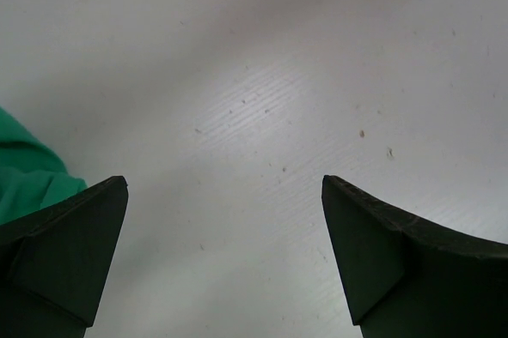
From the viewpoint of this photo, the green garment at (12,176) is 21.0 cm away.
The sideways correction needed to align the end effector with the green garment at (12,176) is 13.4 cm to the left.
